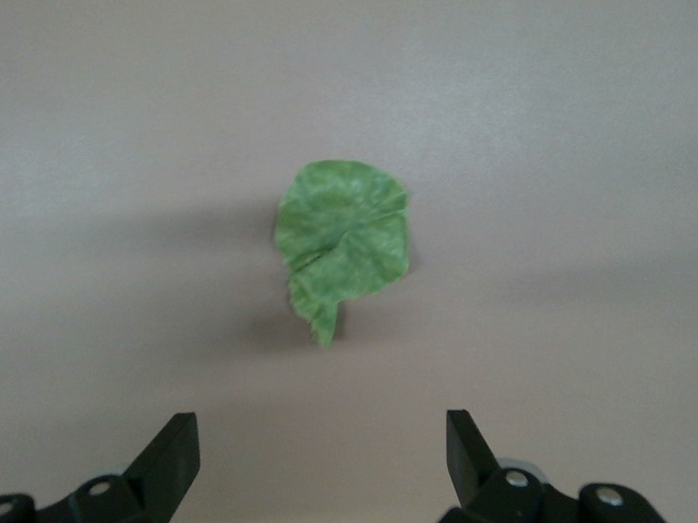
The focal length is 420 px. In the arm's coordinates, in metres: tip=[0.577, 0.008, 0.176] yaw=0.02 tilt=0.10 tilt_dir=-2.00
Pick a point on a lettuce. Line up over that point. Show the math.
Lettuce: pixel (340, 243)
Going straight down, the gripper lands at: (344, 292)
Gap right in the picture ≈ -0.003 m
Gap up in the picture ≈ 0.039 m
Picture right, in the arm's axes = (cos(yaw), sin(yaw)) = (cos(0.02), sin(0.02)) = (1.000, 0.020)
Picture up, in the arm's axes = (-sin(yaw), cos(yaw)) = (-0.020, 1.000)
Move = gap right × picture right + gap up × picture up = -0.003 × (1.000, 0.020) + 0.039 × (-0.020, 1.000) = (-0.004, 0.039) m
New position = tip + move = (0.577, 0.008) + (-0.004, 0.039) = (0.573, 0.047) m
Distance to move = √((-0.004)² + 0.039²) = 0.039 m
Lined up before the move (within 0.02 m)? 0.039 ≥ 0.02, so no
